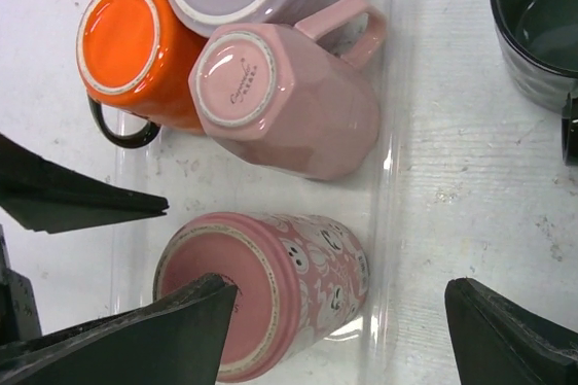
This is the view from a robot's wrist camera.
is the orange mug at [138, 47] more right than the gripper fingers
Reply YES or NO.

NO

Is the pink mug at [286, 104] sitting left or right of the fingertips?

left

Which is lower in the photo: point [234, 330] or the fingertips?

point [234, 330]

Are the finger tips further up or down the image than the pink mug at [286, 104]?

down

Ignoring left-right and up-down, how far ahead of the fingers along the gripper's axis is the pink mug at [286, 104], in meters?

0.101 m

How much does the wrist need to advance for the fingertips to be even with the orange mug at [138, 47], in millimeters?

182 mm

